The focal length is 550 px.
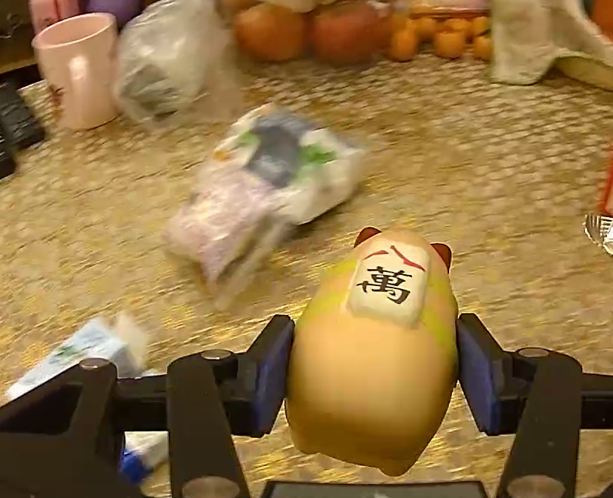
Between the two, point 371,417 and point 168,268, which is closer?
point 371,417

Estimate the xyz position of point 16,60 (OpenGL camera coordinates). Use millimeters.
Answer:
(-920, 553, -1486)

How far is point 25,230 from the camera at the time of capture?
1.346ft

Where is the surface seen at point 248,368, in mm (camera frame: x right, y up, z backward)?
(-12, -24, -111)

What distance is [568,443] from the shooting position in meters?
0.07

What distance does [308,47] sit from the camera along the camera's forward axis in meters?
0.59

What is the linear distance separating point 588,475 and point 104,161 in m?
0.44

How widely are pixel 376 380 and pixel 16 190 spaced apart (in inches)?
17.16

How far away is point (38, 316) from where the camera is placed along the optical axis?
345 mm

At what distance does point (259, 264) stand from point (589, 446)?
234mm

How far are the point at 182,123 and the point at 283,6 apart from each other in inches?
6.63

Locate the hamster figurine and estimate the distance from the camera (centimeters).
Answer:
[373, 354], 12.4 centimeters

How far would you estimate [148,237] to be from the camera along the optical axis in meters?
0.40

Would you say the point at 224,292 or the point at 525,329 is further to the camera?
the point at 224,292

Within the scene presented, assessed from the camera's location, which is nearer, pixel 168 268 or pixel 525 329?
pixel 525 329

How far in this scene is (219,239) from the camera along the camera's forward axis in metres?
0.33

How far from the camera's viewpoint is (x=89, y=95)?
1.556 feet

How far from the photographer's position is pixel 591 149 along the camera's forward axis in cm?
45.2
